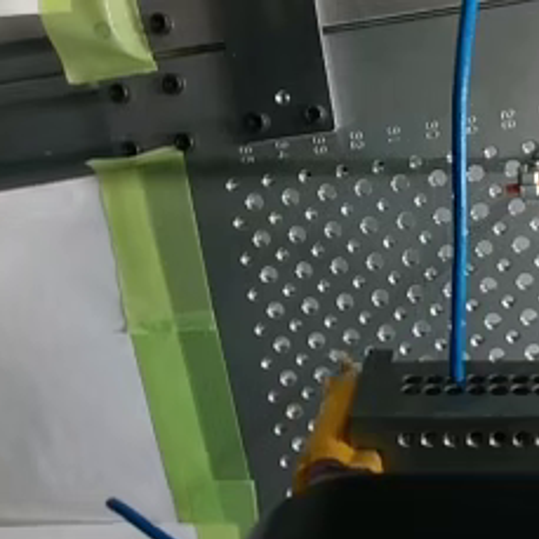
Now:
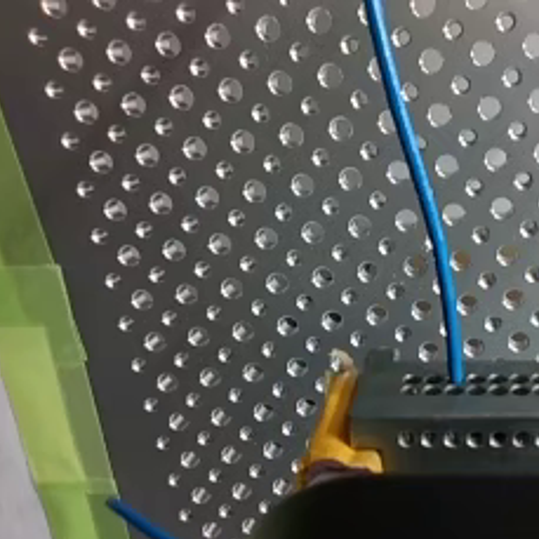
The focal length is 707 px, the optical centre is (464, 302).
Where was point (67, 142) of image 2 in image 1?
[271, 397]
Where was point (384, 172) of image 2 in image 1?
hidden
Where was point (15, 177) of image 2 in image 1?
[231, 420]
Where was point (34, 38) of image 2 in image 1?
[258, 330]
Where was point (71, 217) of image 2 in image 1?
[268, 448]
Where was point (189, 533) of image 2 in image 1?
out of view
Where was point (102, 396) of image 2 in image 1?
out of view
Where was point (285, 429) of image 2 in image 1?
out of view
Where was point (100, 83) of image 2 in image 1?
[300, 360]
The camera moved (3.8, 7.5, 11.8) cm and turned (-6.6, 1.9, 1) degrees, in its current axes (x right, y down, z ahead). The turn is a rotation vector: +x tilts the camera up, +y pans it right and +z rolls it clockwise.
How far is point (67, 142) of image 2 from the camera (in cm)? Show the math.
In image 1: (271, 397)
Lens distortion: small
With the camera's turn undone = (271, 397) rotated by (6.6, -1.9, -1) degrees = (248, 319)
Parallax in x = 248 - 67 = 181 px
Pixels from centre = 248 - 464 = -216 px
Depth = (focal length · move right - pixels from centre · move ahead) / parallax = (707 · 3.8 - (-216) · 11.8) / 181 = (2686.6 - (-2548.8)) / 181 = 5235.4 / 181 = 28.9 cm
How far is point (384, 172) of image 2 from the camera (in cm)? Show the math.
In image 1: hidden, so can't triangulate
Depth by eye ≈ 28.8 cm
